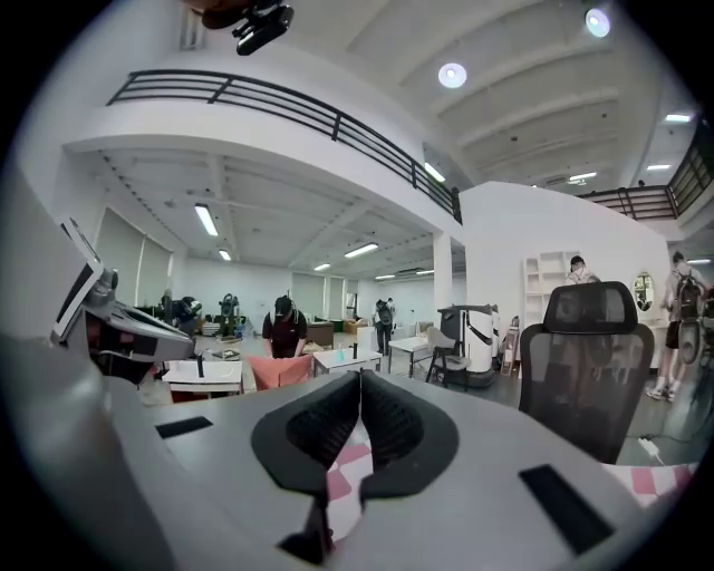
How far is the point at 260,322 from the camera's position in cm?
588.5

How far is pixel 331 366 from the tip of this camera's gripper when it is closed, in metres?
1.679

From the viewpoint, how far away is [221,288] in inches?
202.49

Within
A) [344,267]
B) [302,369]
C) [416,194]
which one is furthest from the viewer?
[344,267]

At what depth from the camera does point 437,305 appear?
2.802 meters

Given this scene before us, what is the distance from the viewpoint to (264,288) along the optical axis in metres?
6.030

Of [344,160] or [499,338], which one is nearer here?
[344,160]

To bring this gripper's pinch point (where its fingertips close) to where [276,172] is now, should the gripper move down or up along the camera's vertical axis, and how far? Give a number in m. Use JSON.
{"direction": "up", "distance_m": 1.534}

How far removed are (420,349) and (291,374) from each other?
1703 mm

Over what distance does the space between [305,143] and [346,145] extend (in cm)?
81.3

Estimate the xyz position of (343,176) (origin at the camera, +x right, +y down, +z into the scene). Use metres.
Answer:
(-0.210, -1.206, 1.642)

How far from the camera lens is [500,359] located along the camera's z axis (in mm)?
2322

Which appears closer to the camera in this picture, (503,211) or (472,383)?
(472,383)

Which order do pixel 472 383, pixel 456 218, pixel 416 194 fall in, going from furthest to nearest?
pixel 456 218, pixel 416 194, pixel 472 383

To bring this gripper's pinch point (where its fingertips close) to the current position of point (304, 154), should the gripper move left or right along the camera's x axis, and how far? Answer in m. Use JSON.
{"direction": "left", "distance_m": 0.575}

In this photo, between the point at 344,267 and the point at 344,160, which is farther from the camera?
the point at 344,267

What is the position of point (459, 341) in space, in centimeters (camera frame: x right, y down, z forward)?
(128.8, 72.4, 202.7)

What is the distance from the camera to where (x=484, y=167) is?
499.3 centimetres

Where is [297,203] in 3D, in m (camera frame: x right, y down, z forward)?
(-1.077, -1.394, 2.533)

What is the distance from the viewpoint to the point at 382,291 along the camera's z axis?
8.046 meters

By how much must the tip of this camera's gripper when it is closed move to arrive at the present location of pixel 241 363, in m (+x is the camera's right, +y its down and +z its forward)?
(-1.169, 0.681, 1.256)

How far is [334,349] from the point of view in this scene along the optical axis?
499.6 cm

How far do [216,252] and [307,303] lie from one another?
3.889 meters

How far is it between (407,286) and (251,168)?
686.4cm

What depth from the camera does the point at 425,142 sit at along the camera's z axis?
3.381 meters

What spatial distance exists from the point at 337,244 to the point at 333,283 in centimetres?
317.4

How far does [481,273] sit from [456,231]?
40.38 inches
